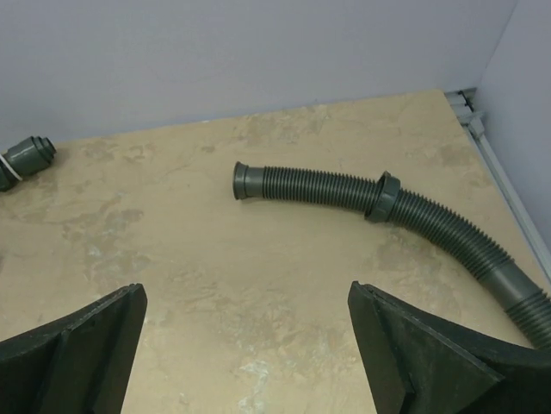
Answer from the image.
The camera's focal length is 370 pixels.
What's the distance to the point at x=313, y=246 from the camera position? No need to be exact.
around 50 centimetres
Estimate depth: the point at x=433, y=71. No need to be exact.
around 62 centimetres
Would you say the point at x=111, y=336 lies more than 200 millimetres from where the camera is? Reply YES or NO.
NO
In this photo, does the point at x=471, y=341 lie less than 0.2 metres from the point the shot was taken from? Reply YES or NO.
YES
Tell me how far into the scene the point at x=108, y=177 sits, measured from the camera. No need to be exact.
around 59 centimetres
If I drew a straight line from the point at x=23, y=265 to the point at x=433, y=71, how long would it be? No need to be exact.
around 69 centimetres
